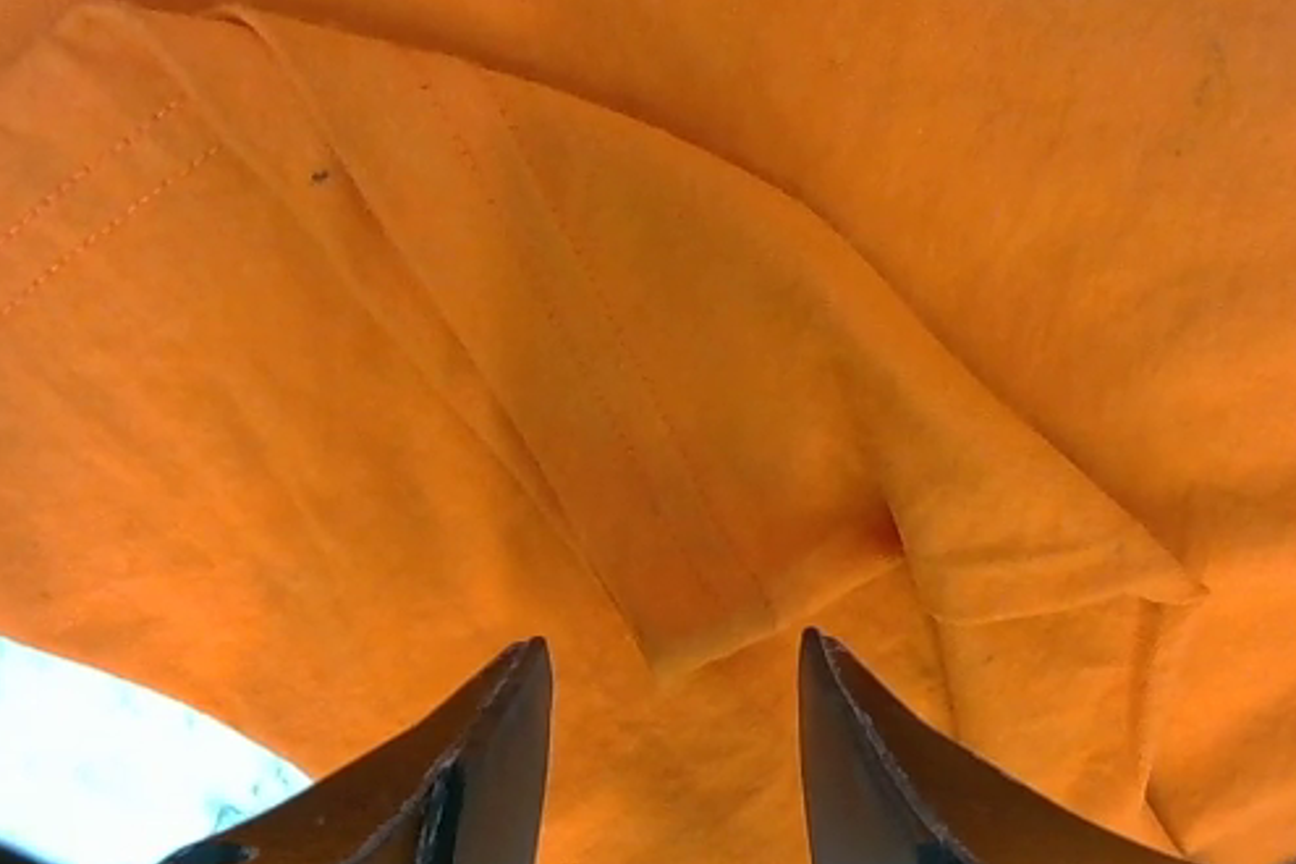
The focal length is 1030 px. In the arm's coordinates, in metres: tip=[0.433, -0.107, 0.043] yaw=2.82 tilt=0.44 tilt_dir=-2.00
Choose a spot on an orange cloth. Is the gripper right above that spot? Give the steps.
Orange cloth: at (988, 294)
Going straight down, the gripper lands at: (664, 609)
Error right in the image ≈ 0.050 m
Error up in the image ≈ 0.047 m
Image right, in the arm's axes = (cos(yaw), sin(yaw)) = (cos(2.82), sin(2.82)) = (-0.949, 0.316)
Image up, in the arm's axes = (-sin(yaw), cos(yaw)) = (-0.316, -0.949)
Move = error right × image right + error up × image up = 0.050 × (-0.949, 0.316) + 0.047 × (-0.316, -0.949) = (-0.062, -0.029) m
Goal = tip + move = (0.433, -0.107) + (-0.062, -0.029) = (0.371, -0.136) m
Length of the move = √((-0.062)² + (-0.029)²) = 0.068 m
Lined up (within 0.02 m)? 0.068 ≥ 0.02, so no
